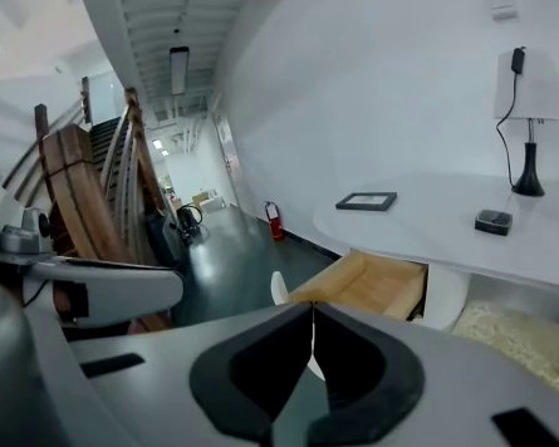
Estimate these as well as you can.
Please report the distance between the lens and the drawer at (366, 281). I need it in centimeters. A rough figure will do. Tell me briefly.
The drawer at (366, 281) has a depth from the camera of 54 cm.
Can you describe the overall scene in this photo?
A dark gripper reaches toward a white desk area in a bright indoor space with white walls. Several items rest on the white surface, and there is an open compartment with a wooden interior below it. A long corridor and a staircase with railings are visible in the background.
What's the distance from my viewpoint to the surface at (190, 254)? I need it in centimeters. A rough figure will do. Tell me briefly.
The surface at (190, 254) sits 263 cm from the camera.
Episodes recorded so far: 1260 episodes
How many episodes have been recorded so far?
1260 episodes
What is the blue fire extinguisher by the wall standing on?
The fire extinguisher is actually red, and it stands on the floor.
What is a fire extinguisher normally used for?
It is used to put out small fires.
